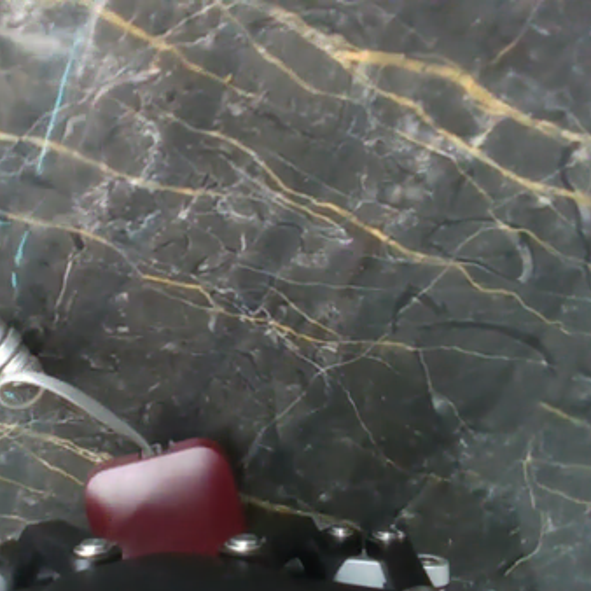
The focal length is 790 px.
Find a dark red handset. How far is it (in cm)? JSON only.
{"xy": [161, 499], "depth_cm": 23.9}
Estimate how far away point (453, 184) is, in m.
0.223
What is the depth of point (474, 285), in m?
0.237
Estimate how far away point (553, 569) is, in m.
0.285
